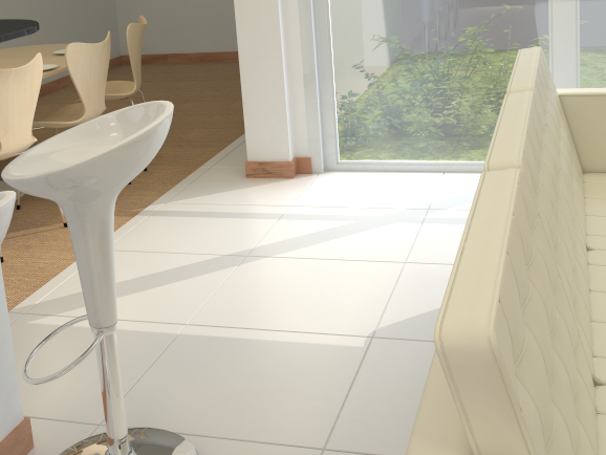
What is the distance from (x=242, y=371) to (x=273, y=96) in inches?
91.1

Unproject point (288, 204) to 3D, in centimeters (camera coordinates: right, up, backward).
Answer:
(-7, 12, -478)

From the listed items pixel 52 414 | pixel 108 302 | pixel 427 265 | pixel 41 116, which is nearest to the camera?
pixel 108 302

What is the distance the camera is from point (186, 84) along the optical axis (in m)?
8.42

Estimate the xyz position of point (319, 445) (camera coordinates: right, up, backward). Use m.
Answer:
(0.04, -0.60, -2.70)

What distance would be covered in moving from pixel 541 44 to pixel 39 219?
277cm

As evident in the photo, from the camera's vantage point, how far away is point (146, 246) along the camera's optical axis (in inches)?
170

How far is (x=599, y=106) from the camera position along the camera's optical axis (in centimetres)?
335

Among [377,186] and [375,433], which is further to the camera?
[377,186]

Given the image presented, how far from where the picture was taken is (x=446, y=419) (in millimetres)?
1370

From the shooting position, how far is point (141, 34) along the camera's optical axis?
552 centimetres

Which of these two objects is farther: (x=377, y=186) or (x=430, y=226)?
(x=377, y=186)

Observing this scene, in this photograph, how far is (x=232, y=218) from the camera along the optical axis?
4634mm

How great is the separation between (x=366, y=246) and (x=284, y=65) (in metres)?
1.39

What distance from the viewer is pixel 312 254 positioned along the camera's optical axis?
410 centimetres

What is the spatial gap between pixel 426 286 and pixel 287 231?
925mm

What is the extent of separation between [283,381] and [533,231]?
1.38 meters

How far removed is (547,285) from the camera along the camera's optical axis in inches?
69.3

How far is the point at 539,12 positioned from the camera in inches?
187

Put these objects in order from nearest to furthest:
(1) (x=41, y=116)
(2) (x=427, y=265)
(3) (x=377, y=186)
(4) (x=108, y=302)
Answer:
(4) (x=108, y=302) < (2) (x=427, y=265) < (3) (x=377, y=186) < (1) (x=41, y=116)

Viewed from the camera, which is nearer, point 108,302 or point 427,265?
point 108,302

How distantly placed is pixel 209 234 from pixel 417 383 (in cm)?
171

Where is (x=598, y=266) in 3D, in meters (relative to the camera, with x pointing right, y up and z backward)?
(0.80, -0.10, -2.61)
